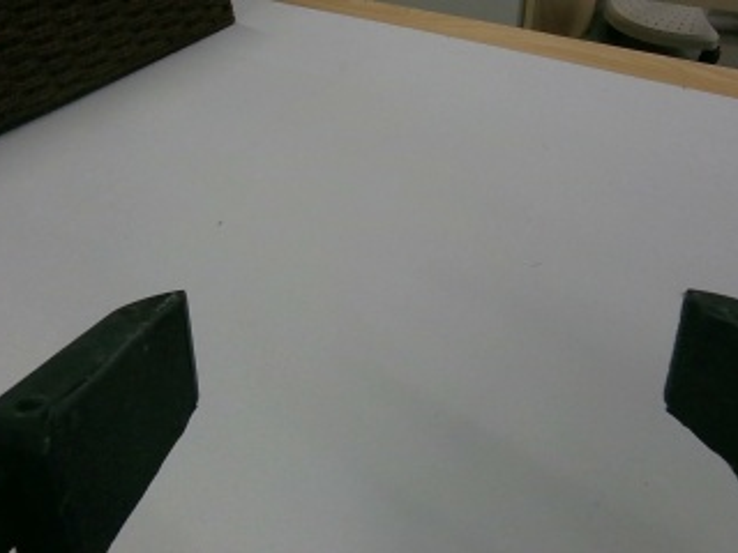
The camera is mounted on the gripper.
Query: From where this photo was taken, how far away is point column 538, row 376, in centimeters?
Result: around 20.7 centimeters
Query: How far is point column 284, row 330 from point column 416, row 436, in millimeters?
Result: around 81 millimeters
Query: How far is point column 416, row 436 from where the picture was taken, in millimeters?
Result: around 195 millimeters
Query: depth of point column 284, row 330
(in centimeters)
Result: around 23.7 centimeters
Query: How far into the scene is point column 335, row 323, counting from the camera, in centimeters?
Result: around 23.7 centimeters
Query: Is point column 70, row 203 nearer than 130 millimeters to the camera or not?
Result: no
